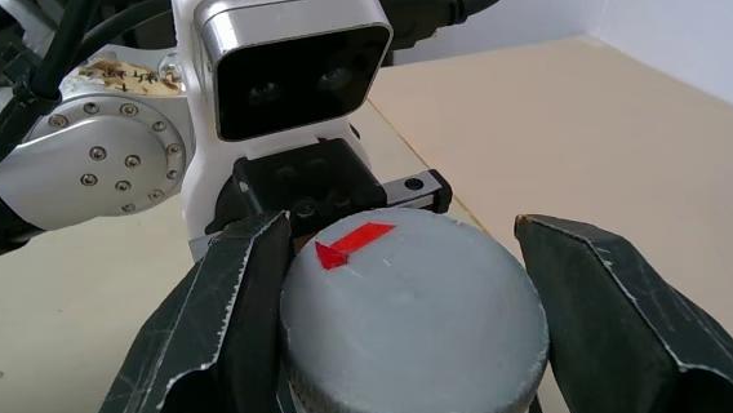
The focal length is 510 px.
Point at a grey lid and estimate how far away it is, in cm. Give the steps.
Location: (417, 340)
Edges: (284, 289), (540, 377)
Apparent span = √((540 - 284)² + (377 - 289)²) = 271 px
Physical span ≈ 4.4 cm
Depth = focal length · physical span / apparent span = 510 · 4.4 / 271 = 8.3 cm
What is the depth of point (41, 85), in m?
0.123
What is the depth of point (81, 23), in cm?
11.6
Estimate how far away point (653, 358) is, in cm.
6.1
